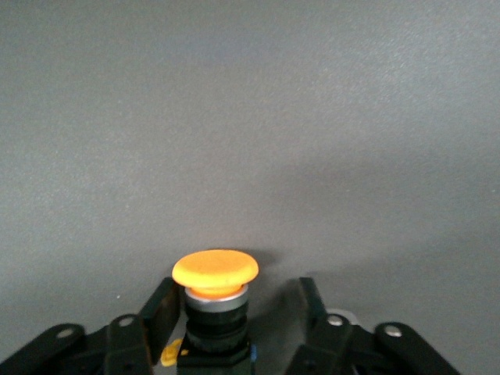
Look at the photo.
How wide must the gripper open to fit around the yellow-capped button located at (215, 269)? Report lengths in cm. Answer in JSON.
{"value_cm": 3.9}

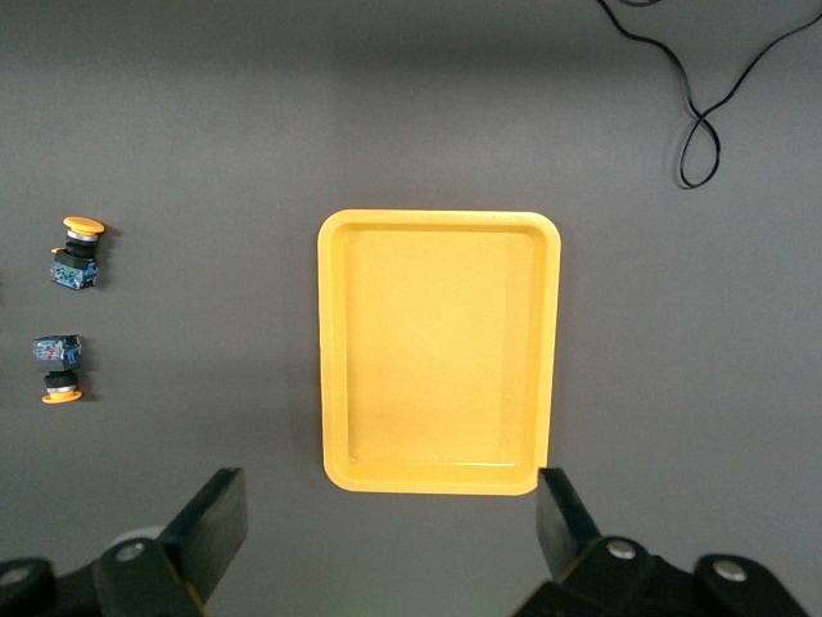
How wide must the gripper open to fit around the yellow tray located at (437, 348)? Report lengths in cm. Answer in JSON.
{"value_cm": 26.5}

